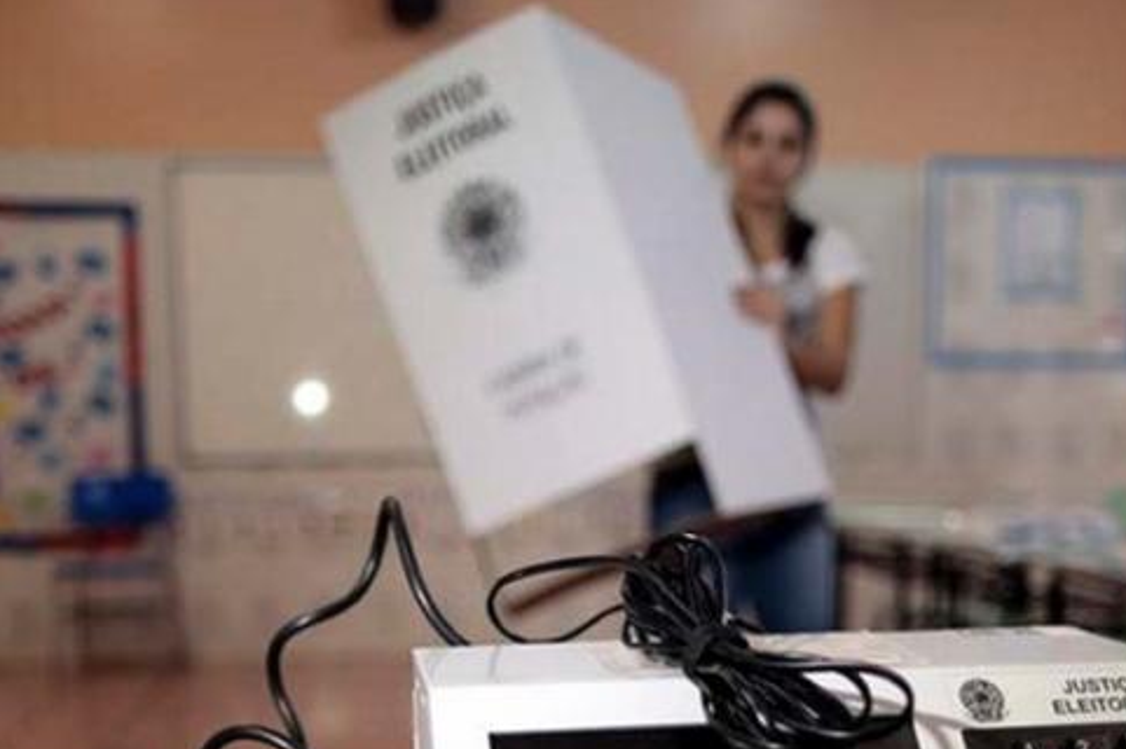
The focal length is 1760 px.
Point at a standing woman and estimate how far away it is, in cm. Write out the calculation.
Position in the image: (811, 338)
Edges: (773, 628), (787, 85)
Size in the image = sqrt((787 - 773)^2 + (628 - 85)^2) = 543 px
Physical size ≈ 92.9 cm
Depth = focal length * physical size / size in the image = 1760 * 92.9 / 543 = 301.1 cm
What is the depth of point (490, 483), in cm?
164.6
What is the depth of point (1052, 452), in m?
5.421
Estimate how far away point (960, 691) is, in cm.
101.9
